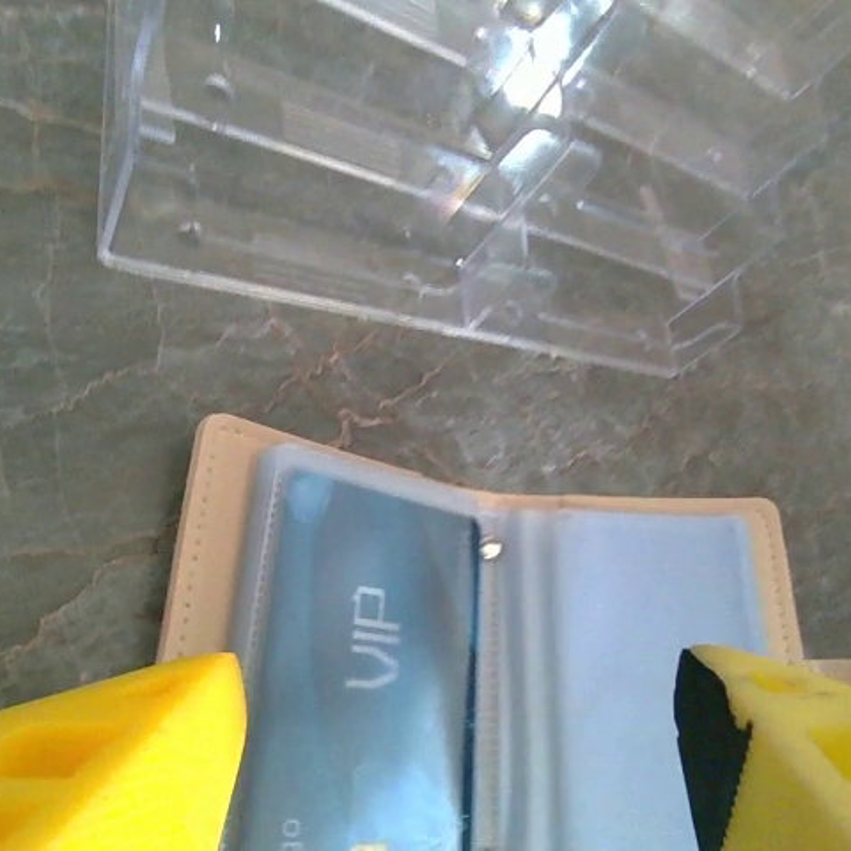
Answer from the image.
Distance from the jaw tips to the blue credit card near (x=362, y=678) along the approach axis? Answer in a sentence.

Counting only the direction the gripper points, the blue credit card near (x=362, y=678) is ahead of the jaw tips by 0.036 meters.

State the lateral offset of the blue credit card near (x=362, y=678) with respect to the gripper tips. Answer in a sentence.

Lining my fingers up with the blue credit card near (x=362, y=678) takes a sideways move of 0.019 meters to the left.

